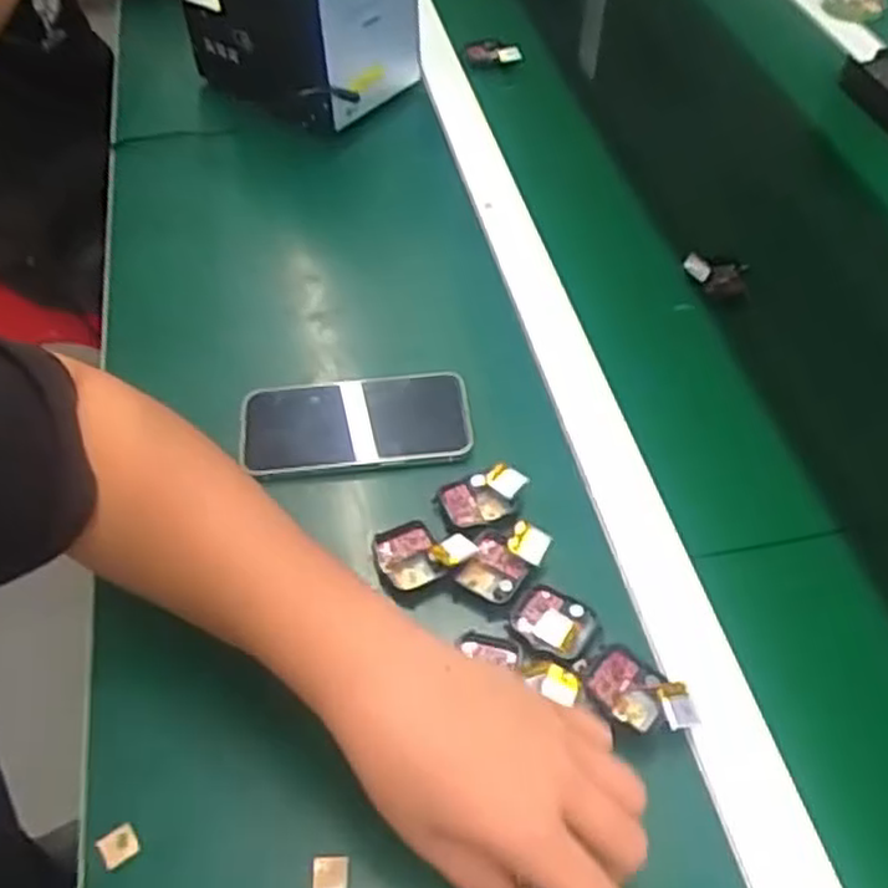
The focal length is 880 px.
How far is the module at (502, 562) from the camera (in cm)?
49.5
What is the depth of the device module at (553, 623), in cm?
47.5
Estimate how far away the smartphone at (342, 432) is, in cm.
57.2
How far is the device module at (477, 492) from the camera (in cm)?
52.7
